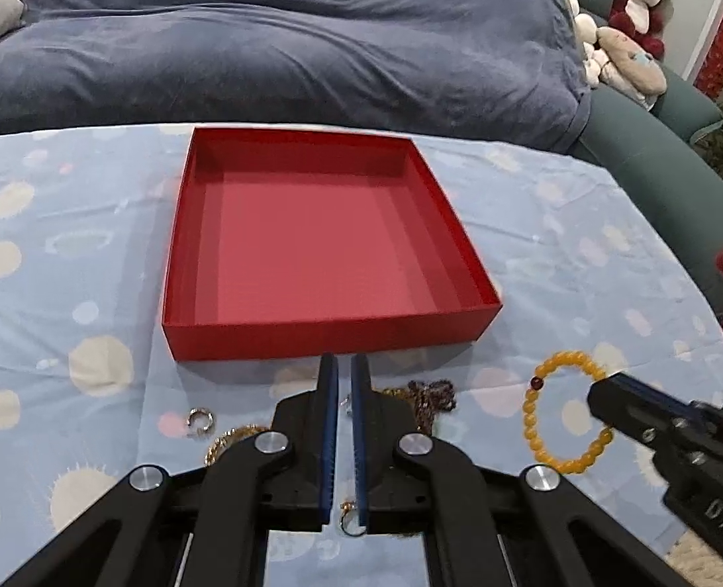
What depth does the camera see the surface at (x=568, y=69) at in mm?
1093 millimeters
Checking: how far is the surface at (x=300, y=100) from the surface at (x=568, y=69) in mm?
937 millimeters
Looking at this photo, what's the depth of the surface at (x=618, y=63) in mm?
1337 millimeters
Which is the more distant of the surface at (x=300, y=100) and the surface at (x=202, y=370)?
the surface at (x=300, y=100)
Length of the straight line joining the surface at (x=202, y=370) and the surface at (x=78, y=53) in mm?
893 millimeters
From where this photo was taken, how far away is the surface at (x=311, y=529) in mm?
65 millimeters
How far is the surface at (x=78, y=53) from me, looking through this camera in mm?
648 millimeters
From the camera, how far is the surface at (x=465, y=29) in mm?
1056 millimeters
